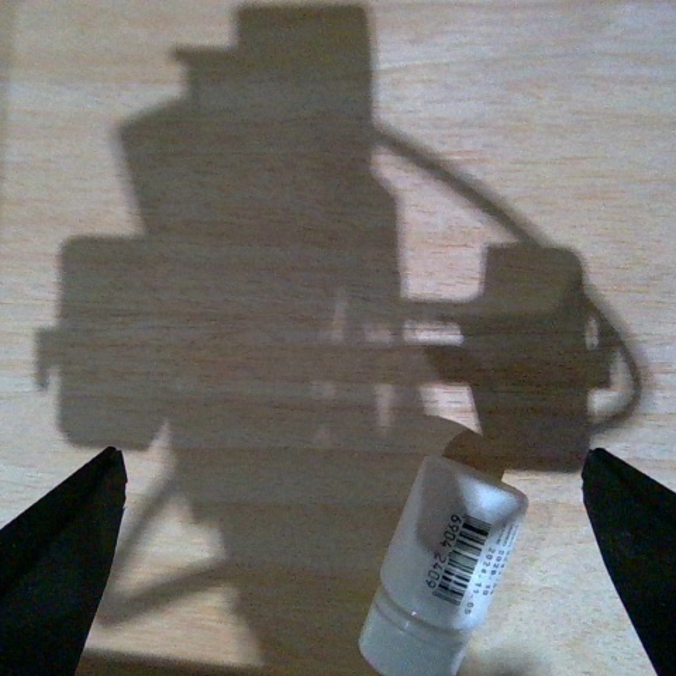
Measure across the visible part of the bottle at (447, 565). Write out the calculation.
Physical size ≈ 2.4 cm
Edges: (390, 543), (496, 585)
Size in pixels = √((496 - 390)² + (585 - 543)²) = 114 px
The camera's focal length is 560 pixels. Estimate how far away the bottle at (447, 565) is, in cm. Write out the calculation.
Depth = focal length × physical size / size in pixels = 560 × 2.4 / 114 = 11.8 cm
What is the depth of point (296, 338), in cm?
15.4
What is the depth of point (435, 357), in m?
0.149
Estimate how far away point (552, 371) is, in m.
0.145
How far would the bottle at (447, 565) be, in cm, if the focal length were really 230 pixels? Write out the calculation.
Depth = focal length × physical size / size in pixels = 230 × 2.4 / 114 = 4.8 cm
